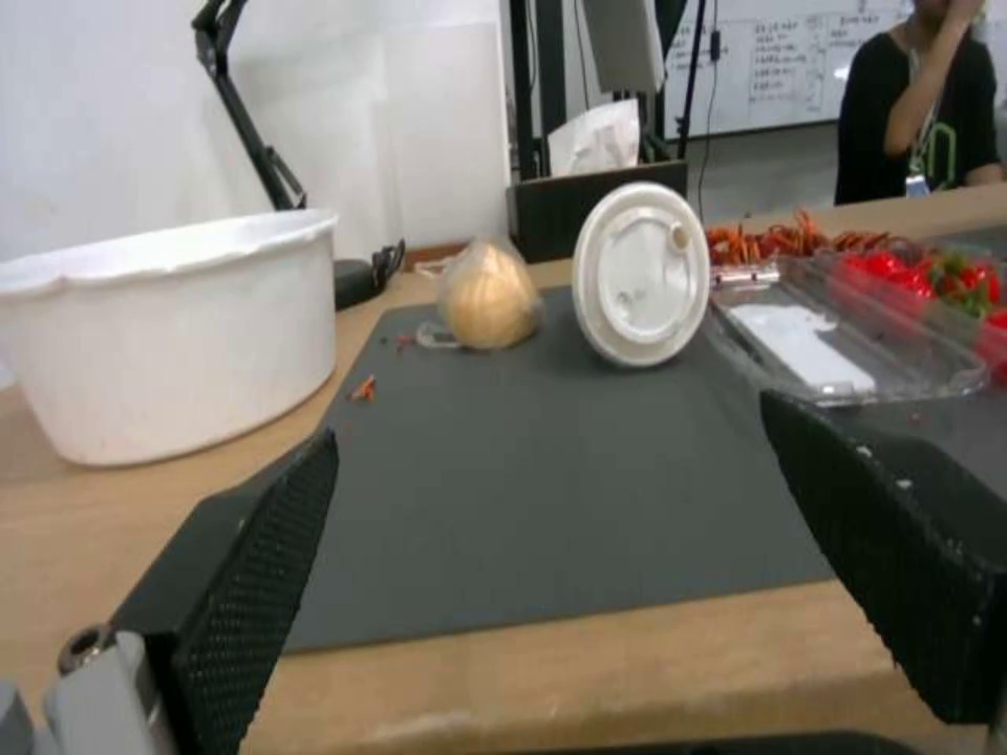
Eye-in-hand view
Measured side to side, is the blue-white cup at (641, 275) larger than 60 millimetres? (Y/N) Y.
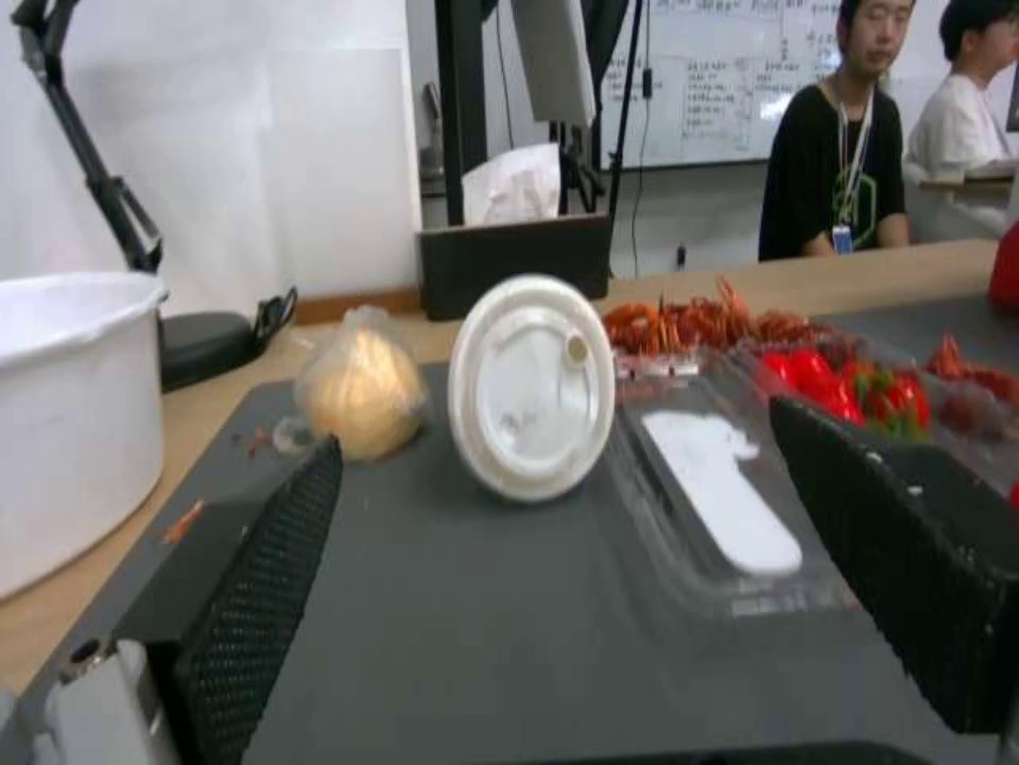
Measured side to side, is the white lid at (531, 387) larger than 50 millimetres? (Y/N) Y.
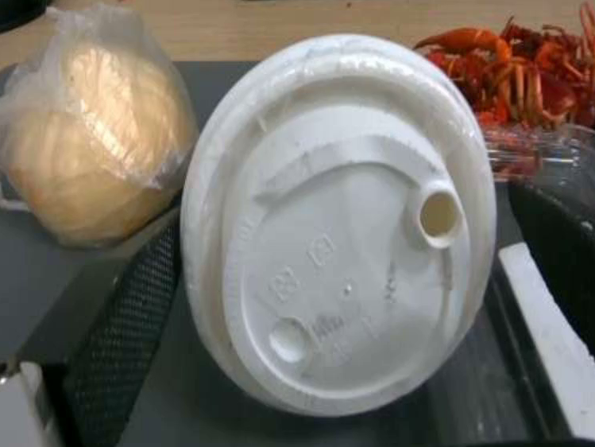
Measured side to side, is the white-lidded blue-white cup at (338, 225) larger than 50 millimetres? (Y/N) Y.
